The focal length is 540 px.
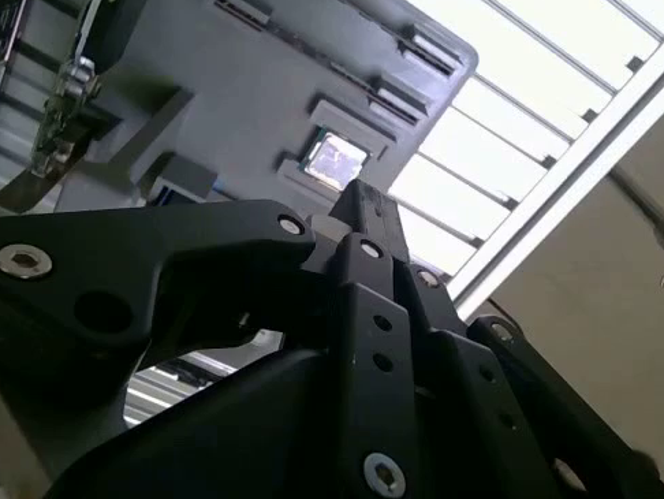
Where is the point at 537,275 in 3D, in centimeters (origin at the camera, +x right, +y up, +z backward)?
(54.4, -6.8, -141.3)

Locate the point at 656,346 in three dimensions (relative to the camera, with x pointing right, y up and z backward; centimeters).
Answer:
(94.1, -28.1, -153.9)

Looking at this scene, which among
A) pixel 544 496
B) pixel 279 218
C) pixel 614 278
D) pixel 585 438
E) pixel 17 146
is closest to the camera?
pixel 544 496

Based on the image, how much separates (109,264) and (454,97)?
29.8cm

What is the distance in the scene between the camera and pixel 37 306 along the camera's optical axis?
66mm

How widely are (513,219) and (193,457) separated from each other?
366 mm

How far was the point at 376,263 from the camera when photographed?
11.6cm

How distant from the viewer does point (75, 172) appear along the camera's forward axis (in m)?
0.228

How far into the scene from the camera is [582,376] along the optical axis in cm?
160.9

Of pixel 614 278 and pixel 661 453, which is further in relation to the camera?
pixel 661 453

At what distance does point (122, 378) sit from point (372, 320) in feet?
0.131

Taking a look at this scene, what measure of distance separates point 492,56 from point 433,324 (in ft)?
0.898

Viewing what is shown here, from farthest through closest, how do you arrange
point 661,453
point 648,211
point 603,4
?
1. point 661,453
2. point 648,211
3. point 603,4

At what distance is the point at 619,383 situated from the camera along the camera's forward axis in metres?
1.623

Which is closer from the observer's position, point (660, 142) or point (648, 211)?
point (648, 211)

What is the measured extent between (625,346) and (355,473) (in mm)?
1725

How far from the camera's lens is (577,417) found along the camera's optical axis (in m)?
0.095

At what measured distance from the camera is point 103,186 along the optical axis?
23.1 centimetres

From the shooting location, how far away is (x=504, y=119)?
0.353m

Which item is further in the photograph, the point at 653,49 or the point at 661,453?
the point at 661,453

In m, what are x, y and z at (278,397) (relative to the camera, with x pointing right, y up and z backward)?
(-0.008, -0.021, -0.078)

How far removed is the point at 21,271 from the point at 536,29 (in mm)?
330

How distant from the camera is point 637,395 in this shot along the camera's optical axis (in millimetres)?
1649
